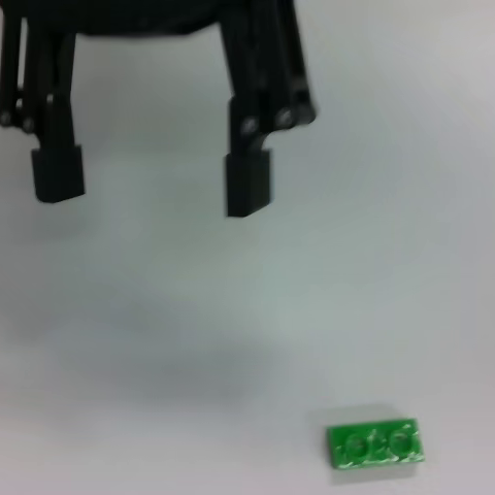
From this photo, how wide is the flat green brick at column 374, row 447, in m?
0.016 metres
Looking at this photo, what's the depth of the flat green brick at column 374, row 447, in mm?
230 millimetres
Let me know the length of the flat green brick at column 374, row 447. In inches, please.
1.3 inches
